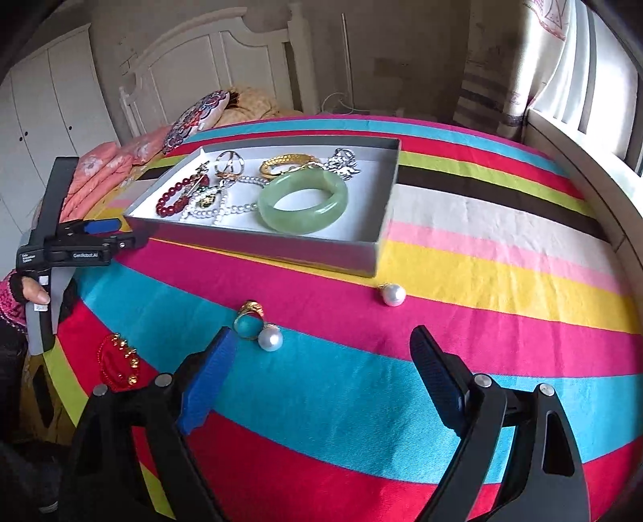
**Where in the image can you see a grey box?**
(373,257)

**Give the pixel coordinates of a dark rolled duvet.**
No dark rolled duvet in view, so I can't say.

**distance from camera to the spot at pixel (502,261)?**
The camera is 157 millimeters from the spot at pixel (502,261).

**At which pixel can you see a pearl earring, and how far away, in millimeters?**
(270,339), 131 millimeters

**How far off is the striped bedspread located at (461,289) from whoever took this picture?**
148 millimeters, roughly.

